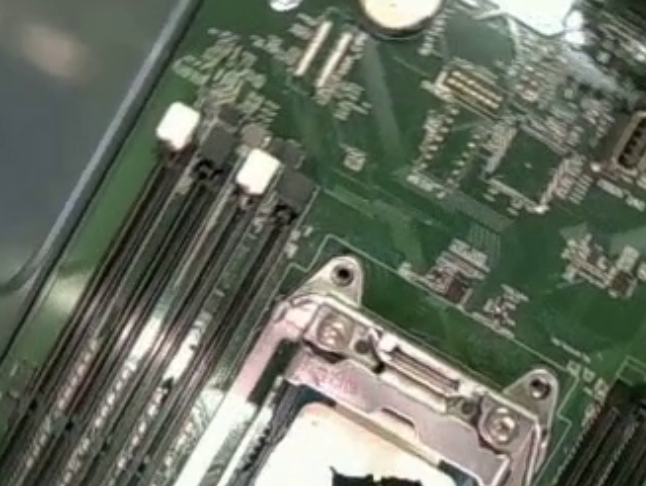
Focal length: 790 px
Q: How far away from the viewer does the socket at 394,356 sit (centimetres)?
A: 19
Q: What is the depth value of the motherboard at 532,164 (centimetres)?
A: 19
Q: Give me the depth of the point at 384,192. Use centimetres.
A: 19
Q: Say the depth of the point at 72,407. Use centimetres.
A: 20
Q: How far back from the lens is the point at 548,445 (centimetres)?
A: 20
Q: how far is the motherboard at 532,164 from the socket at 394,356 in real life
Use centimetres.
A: 6
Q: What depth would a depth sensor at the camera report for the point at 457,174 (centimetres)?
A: 19
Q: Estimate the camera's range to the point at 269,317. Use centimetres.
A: 19
